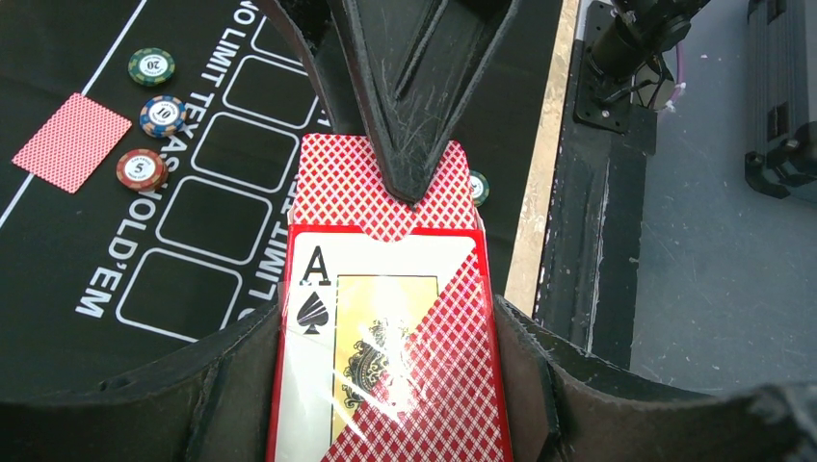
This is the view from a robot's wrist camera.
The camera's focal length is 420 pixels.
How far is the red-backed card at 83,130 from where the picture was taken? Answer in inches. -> 15.9 inches
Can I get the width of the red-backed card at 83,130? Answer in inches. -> 3.5 inches
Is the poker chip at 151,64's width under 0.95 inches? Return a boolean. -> false
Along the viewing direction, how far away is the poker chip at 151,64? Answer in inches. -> 16.6 inches
